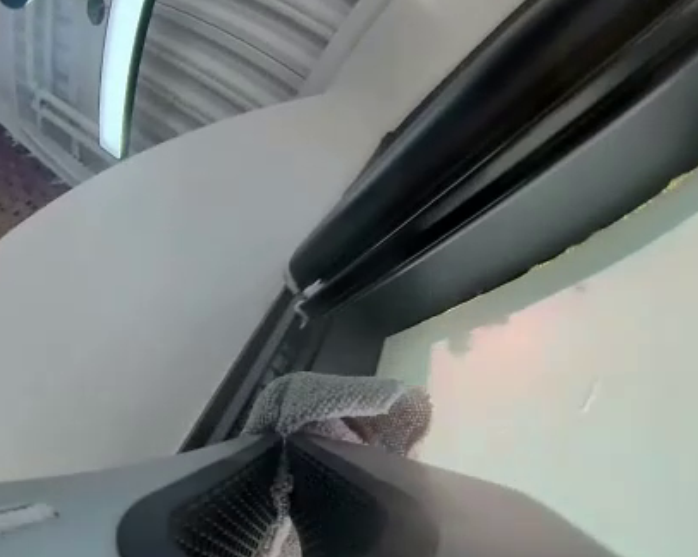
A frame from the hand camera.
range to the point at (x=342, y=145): 701 mm.
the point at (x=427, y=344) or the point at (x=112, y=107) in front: The point at (x=427, y=344).
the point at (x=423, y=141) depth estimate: 147 mm.
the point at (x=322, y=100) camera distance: 851 mm.
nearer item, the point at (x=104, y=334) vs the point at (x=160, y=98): The point at (x=104, y=334).
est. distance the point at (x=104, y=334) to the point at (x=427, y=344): 272 mm.
